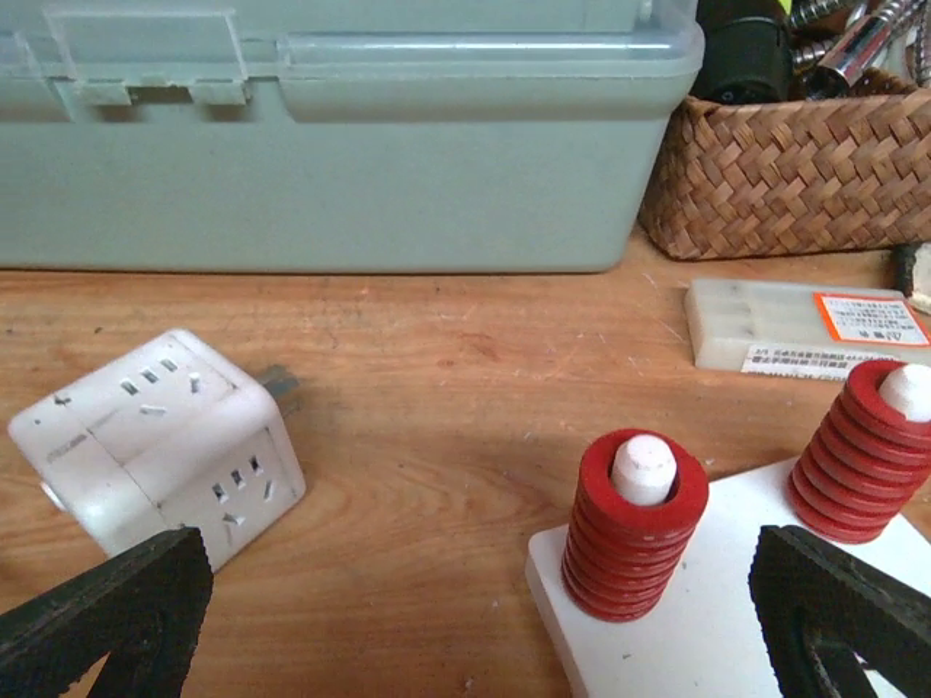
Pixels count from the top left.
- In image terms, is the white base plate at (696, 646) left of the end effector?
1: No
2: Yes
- 1
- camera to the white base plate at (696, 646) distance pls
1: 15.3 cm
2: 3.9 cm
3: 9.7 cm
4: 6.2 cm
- 1
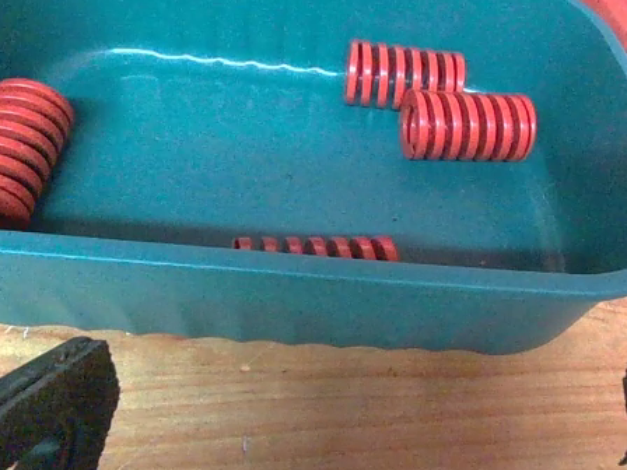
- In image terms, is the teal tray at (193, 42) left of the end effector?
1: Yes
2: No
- 1
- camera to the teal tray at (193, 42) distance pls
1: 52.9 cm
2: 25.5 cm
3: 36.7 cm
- 2
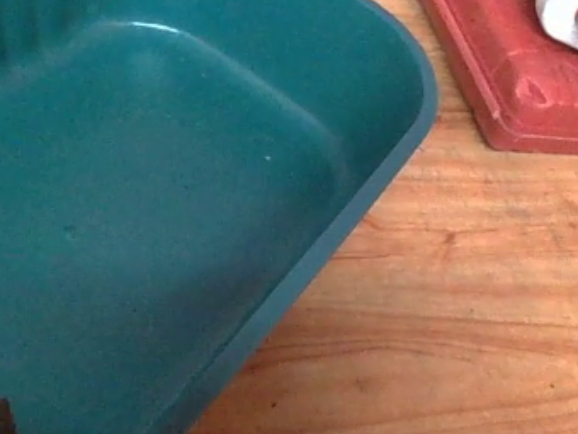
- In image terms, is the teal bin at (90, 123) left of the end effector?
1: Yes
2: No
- 1
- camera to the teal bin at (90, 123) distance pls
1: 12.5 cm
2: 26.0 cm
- 2
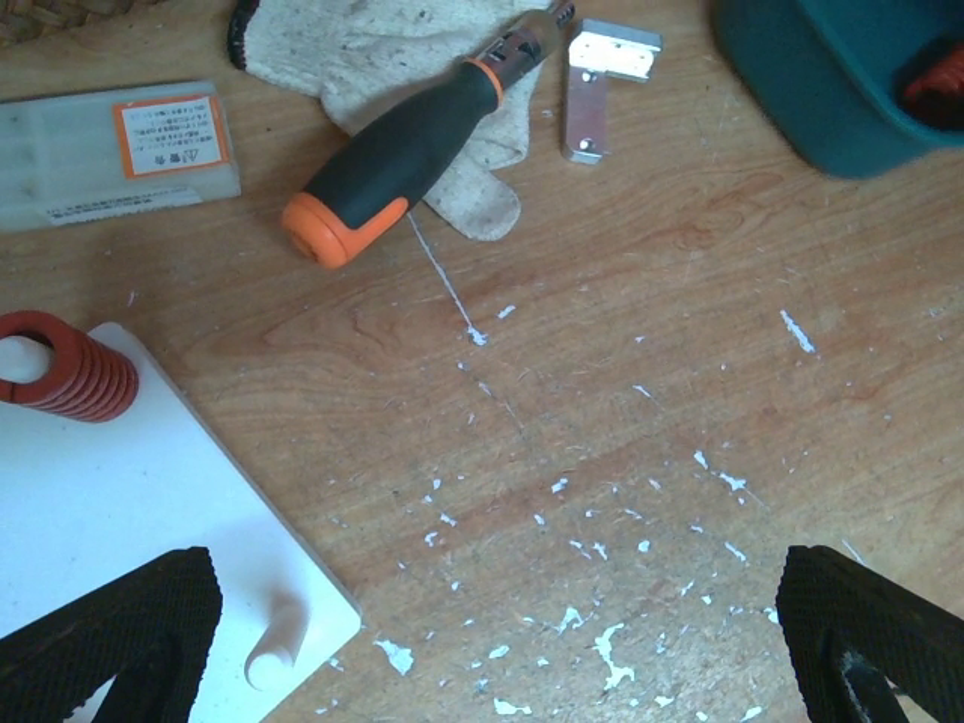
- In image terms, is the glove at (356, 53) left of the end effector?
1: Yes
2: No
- 1
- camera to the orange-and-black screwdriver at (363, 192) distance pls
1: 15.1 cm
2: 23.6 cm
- 2
